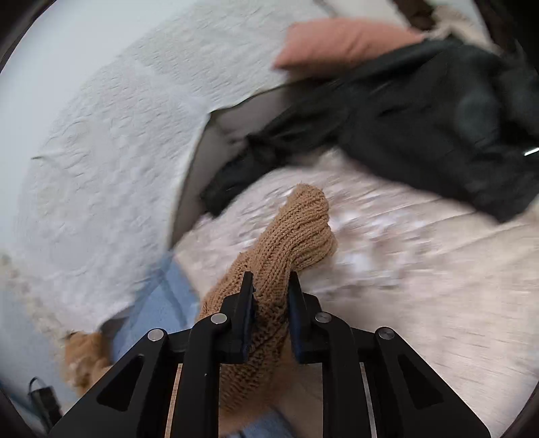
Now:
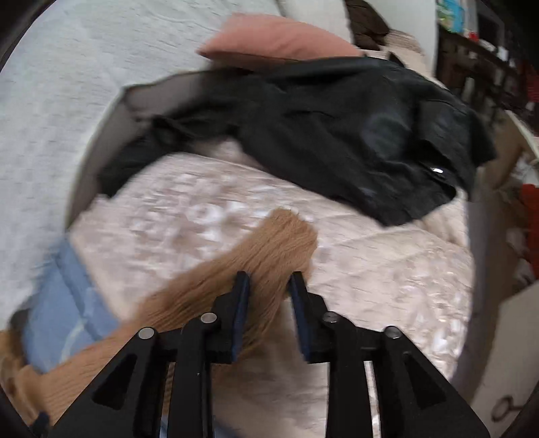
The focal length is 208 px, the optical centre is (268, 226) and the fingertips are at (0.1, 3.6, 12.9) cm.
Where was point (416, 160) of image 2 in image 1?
[512, 142]
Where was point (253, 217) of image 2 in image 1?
[369, 226]
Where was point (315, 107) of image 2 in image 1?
[404, 102]
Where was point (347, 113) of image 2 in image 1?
[436, 103]
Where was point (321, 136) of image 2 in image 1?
[419, 131]
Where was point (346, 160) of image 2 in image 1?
[450, 154]
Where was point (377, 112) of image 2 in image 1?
[464, 96]
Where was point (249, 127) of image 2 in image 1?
[347, 133]
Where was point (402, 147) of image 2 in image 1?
[496, 130]
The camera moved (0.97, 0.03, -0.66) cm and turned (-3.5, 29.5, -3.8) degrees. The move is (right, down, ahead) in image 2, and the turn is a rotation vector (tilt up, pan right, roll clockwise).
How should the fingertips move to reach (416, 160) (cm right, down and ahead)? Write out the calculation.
In image 1: (512, 142)
Lens distortion: too large to triangulate
Depth by eye ≈ 20.6 cm
Right of the camera ≈ 18.8 cm
Down from the camera ≈ -8.4 cm
Offset = (right, down, depth) - fingertips = (18.8, -8.4, 20.6) - (0.1, 3.6, 12.9) = (18.7, -12.0, 7.7) cm
Would closing now pinch that exact spot? no
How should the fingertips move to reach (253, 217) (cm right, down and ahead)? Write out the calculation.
In image 1: (369, 226)
Lens distortion: small
With the camera's turn undone = (369, 226) rotated by (3.5, -29.5, 3.8) degrees = (255, 216)
Shift in x = 255 - 253 = 2 px, too small to triangulate
Depth by eye ≈ 21.2 cm
Right of the camera = (x - centre x) · depth / focal length = (253 - 268) · 21.2 / 208 = -1.5 cm
Down from the camera = (y - centre y) · depth / focal length = (217 - 226) · 21.2 / 208 = -0.9 cm
Offset = (right, down, depth) - fingertips = (-1.5, -0.9, 21.2) - (0.1, 3.6, 12.9) = (-1.6, -4.5, 8.3) cm
Would closing now pinch that exact spot? no
